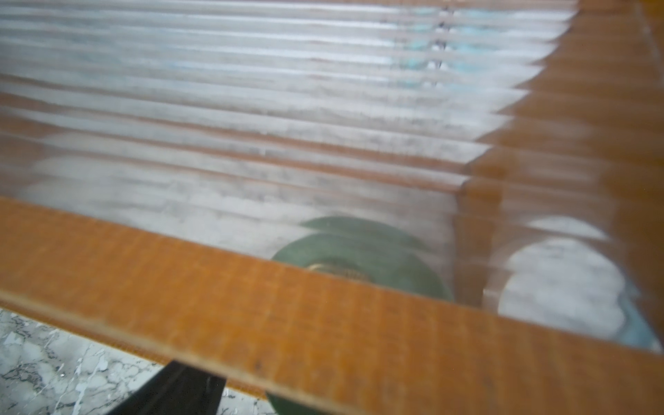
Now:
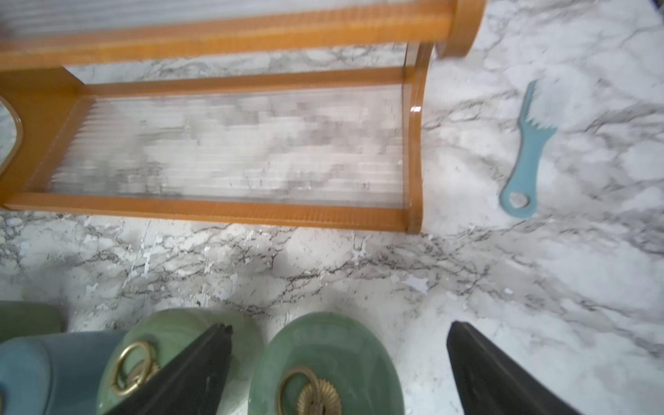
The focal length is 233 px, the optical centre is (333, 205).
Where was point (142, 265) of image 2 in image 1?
[71, 404]
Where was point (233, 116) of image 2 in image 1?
[230, 192]
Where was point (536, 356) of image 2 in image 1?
out of view
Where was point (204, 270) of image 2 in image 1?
out of view
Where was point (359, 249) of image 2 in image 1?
out of view
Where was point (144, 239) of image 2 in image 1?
[82, 358]
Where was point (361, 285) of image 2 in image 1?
out of view
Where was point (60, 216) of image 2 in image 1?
out of view
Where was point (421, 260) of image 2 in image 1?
out of view
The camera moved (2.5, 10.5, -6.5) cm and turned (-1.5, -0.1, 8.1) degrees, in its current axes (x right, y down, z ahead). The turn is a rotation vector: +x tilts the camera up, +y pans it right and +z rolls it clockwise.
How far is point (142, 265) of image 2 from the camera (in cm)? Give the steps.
Same point in image 1: (71, 404)
Lens distortion: small, but non-square pixels can throw off triangulation
Estimated depth ≈ 25.0 cm
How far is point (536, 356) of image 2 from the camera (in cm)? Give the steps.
Same point in image 1: out of view, so can't triangulate
Estimated depth ≈ 17.6 cm
